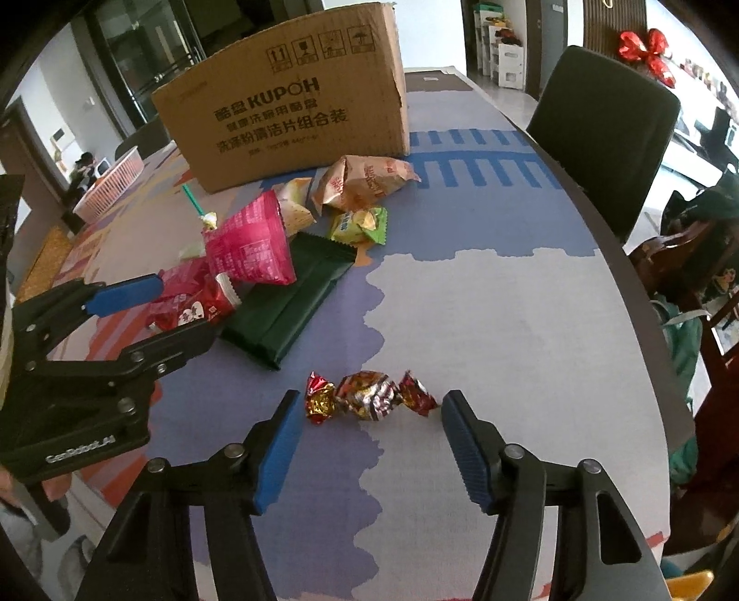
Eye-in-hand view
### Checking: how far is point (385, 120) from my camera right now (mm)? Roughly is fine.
Along the camera's viewing axis, point (385, 120) is 193 mm out.

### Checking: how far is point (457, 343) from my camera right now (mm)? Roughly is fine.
Along the camera's viewing axis, point (457, 343) is 138 mm out.

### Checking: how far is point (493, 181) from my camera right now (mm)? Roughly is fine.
Along the camera's viewing axis, point (493, 181) is 197 mm out.

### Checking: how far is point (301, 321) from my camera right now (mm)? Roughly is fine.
Along the camera's viewing axis, point (301, 321) is 149 mm out.

